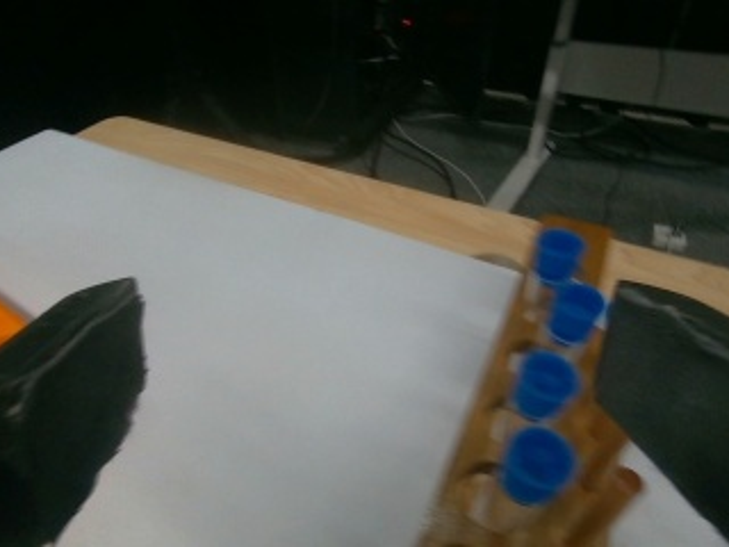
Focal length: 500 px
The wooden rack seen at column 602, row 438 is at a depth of 18.9 cm.
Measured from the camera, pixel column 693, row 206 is 151.2 cm away.
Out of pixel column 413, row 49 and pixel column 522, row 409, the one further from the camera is pixel column 413, row 49.
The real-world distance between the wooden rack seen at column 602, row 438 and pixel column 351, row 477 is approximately 12.1 cm.
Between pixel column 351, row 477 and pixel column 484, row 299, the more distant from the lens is pixel column 484, row 299.
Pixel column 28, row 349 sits 6.0 cm from the camera.
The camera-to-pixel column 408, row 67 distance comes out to 194.9 cm.
